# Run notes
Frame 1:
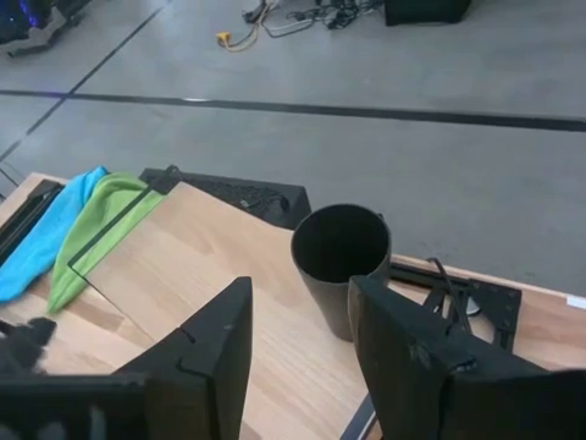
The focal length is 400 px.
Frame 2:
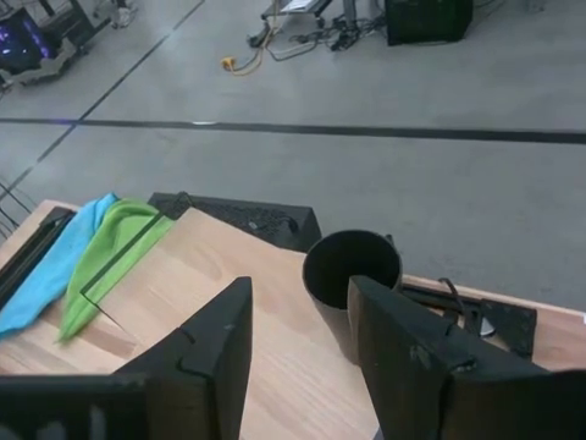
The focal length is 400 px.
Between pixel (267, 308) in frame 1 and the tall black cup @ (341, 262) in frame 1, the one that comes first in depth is the tall black cup @ (341, 262) in frame 1.
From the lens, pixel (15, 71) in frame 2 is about 448 centimetres away.
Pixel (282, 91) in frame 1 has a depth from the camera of 252 centimetres.
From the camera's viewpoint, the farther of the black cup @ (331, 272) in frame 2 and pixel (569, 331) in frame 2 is pixel (569, 331) in frame 2.
